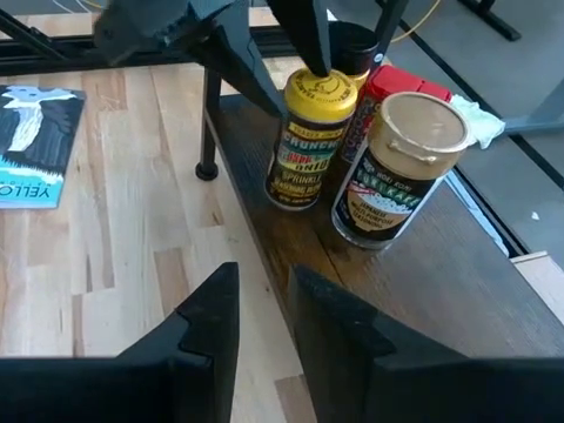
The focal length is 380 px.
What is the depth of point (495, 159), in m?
1.80
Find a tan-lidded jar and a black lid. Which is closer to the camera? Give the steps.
Tan-lidded jar: at (415, 145), depth ≈ 23.0 cm
Black lid: at (353, 39), depth ≈ 29.6 cm
Comparison: 23.0 < 29.6
Answer: tan-lidded jar
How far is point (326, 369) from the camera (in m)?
0.08
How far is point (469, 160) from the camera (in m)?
1.78
